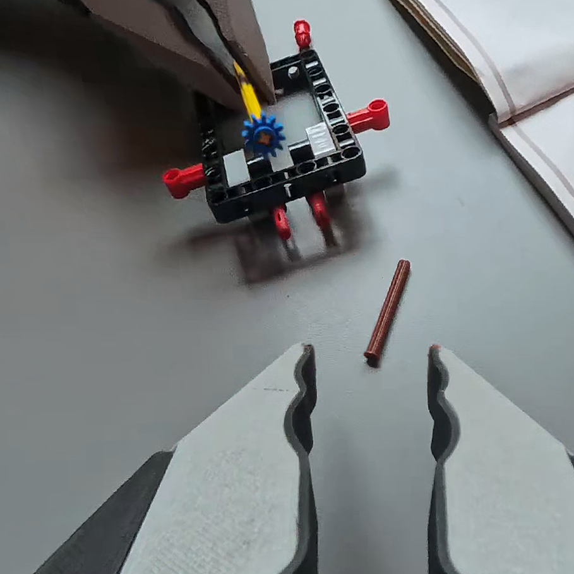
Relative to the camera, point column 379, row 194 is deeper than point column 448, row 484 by 0.131 metres.
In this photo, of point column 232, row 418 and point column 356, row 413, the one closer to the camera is point column 232, row 418.
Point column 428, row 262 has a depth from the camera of 0.188 metres.
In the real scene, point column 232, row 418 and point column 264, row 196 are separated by 0.102 metres, point to point.
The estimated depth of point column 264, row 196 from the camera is 0.189 metres.
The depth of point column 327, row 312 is 0.188 metres.
